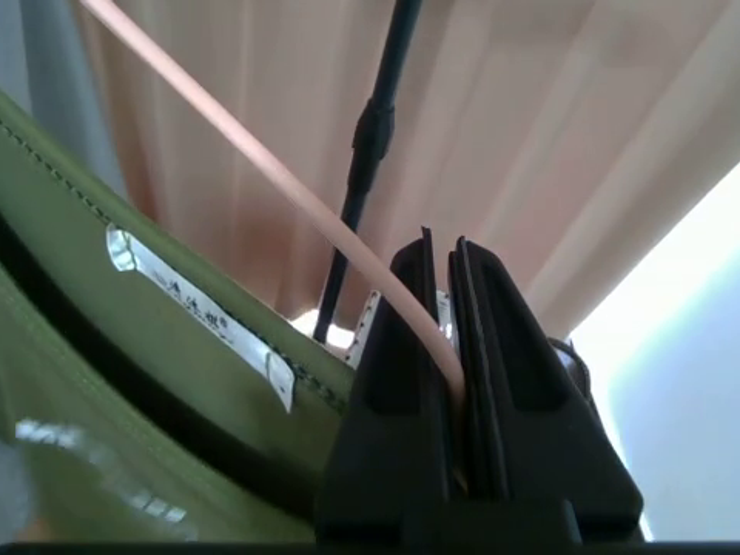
What's the range from the camera to the spot at pixel [256, 31]? Give it in centimetres. Roughly is fine.

61cm

depth of the spot at pixel [538, 296]
Give it in centimetres. Roughly is fine.

110cm

What's the distance to the spot at pixel [199, 239] from the camera position? Give it in centimetres. Roughly is fine.

93cm

please estimate depth for the spot at pixel [483, 91]
Give it in centimetres. Roughly is fine.

72cm

the depth at the spot at pixel [552, 48]? Give it in centimetres. Roughly is fine.

67cm

how far away is the spot at pixel [694, 134] from the camera in this shot
Give it in centimetres. Roughly is fine.

73cm

Compute the depth of the spot at pixel [322, 150] in camera coordinates. Give it in centimetres. Roughly is fine.

77cm

Distance between the spot at pixel [552, 48] and the spot at pixel [199, 239] please
Give it in centimetres. Roughly is fine.

66cm

